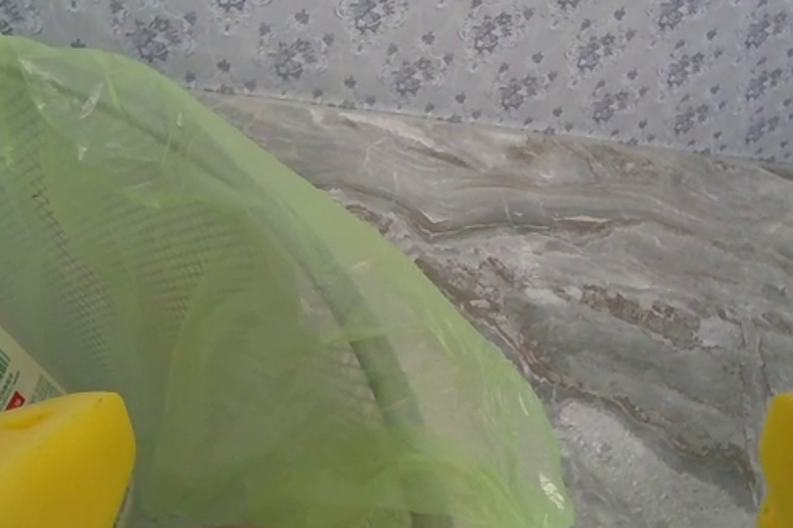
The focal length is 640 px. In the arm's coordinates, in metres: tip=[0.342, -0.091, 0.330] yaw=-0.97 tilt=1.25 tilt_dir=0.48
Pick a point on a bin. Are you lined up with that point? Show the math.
Bin: pixel (234, 288)
Where the gripper would land if it went straight down: (377, 514)
Offset right in the picture ≈ -0.037 m
Offset up in the picture ≈ 0.056 m
Picture right, in the arm's axes = (cos(yaw), sin(yaw)) = (cos(-0.97), sin(-0.97)) = (0.565, -0.825)
Picture up, in the arm's axes = (-sin(yaw), cos(yaw)) = (0.825, 0.565)
Move = offset right × picture right + offset up × picture up = -0.037 × (0.565, -0.825) + 0.056 × (0.825, 0.565) = (0.025, 0.062) m
Goal = tip + move = (0.342, -0.091) + (0.025, 0.062) = (0.367, -0.029) m
Distance to move = √(0.025² + 0.062²) = 0.067 m
Lined up (within 0.02 m)? 0.067 ≥ 0.02, so no
